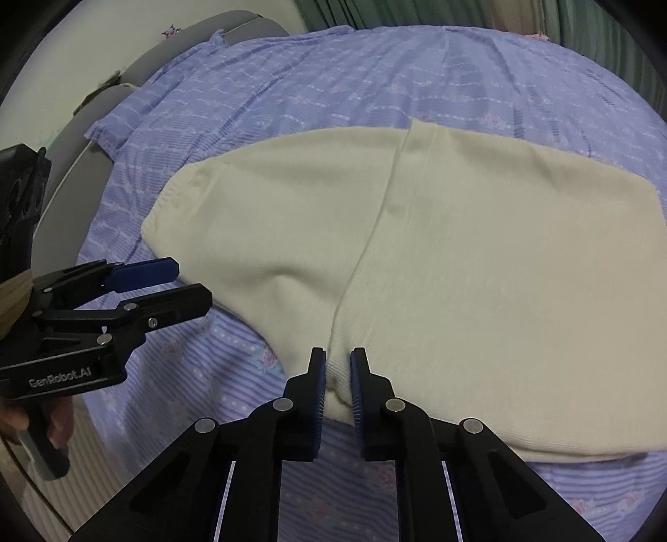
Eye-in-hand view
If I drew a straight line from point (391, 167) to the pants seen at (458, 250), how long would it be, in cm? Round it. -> 10
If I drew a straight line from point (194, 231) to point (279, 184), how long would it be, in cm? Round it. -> 10
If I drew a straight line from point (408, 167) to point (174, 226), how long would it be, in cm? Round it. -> 26
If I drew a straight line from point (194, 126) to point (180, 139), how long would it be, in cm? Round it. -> 4
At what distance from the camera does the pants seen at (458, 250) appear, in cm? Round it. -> 16
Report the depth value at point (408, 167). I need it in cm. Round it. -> 19
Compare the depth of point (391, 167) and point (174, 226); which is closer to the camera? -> point (391, 167)
